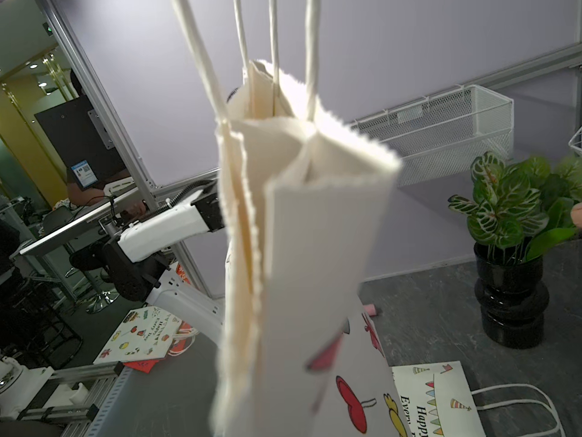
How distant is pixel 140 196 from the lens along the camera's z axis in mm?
899

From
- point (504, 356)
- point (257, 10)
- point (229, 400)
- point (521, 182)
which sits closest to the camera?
point (229, 400)

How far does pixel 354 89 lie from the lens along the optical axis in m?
0.699

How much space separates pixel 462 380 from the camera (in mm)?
558

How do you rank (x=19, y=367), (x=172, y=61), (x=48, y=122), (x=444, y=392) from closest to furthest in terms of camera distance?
(x=444, y=392) → (x=172, y=61) → (x=48, y=122) → (x=19, y=367)

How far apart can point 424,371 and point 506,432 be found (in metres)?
0.128

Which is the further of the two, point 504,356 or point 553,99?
point 553,99

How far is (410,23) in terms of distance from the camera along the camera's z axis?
639 mm

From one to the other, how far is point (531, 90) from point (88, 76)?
99.1 cm

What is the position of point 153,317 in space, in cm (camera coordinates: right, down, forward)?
(-47.5, 31.8, 100.3)

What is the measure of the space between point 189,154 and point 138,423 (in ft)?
2.080

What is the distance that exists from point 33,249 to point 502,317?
1129mm

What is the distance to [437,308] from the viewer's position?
0.722m

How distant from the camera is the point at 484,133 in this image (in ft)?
2.043

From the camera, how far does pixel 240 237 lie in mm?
69

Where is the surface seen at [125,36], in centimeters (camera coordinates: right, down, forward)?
(-38.9, -39.8, 67.3)

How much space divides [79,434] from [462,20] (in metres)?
0.793

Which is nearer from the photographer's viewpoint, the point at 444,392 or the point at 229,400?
the point at 229,400

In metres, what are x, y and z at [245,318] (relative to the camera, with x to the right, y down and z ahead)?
(-0.010, 0.021, 0.067)

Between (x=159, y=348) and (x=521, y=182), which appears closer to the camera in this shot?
(x=521, y=182)

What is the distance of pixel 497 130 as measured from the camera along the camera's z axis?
56.3 centimetres

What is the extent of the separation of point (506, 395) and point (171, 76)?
88.6 cm

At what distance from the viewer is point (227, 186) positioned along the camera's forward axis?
74 millimetres
